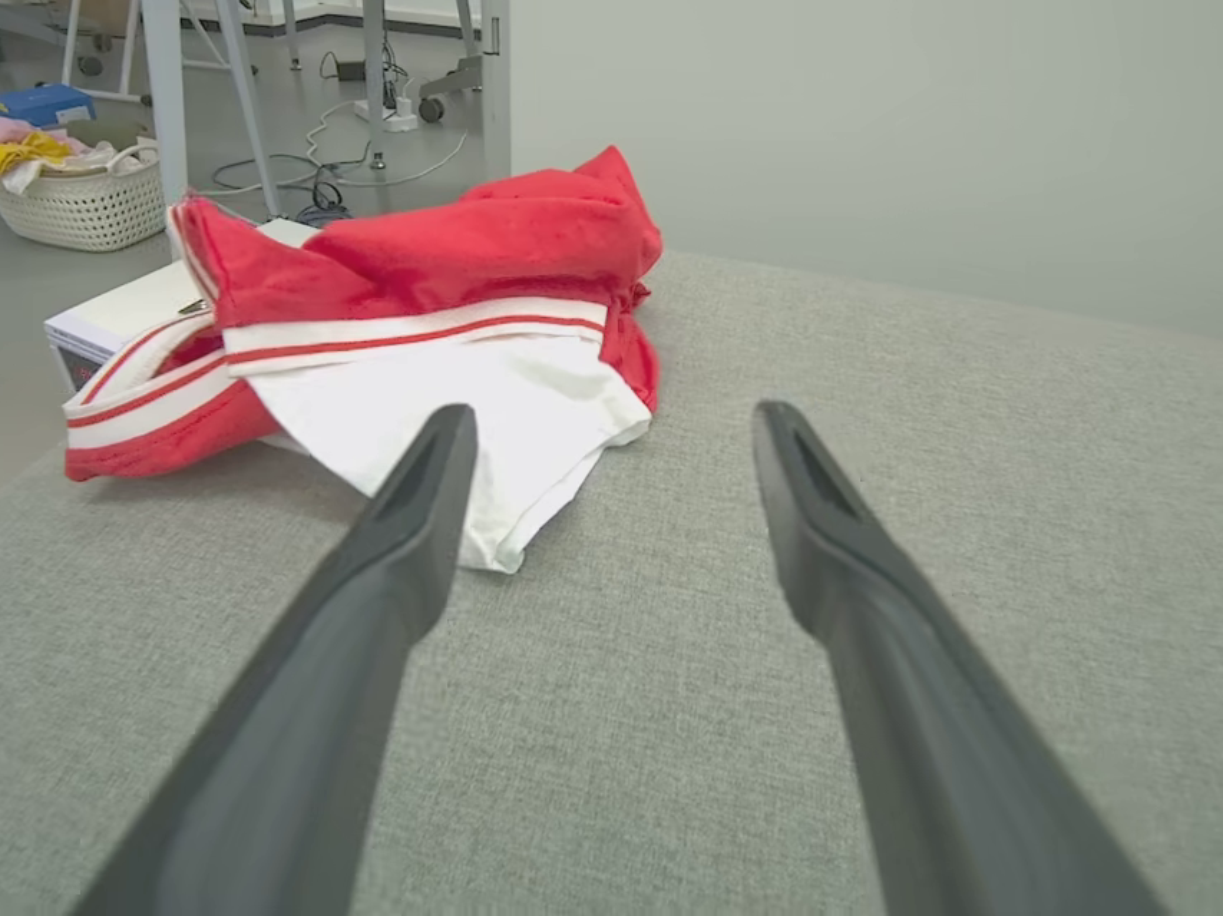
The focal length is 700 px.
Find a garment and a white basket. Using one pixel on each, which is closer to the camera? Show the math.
Garment: pixel (460, 303), depth ≈ 29.0 cm
White basket: pixel (91, 212), depth ≈ 114.2 cm
Depths: 29.0 < 114.2
Answer: garment
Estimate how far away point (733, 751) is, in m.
0.20
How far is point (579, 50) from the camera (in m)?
0.66
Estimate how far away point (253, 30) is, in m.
2.72
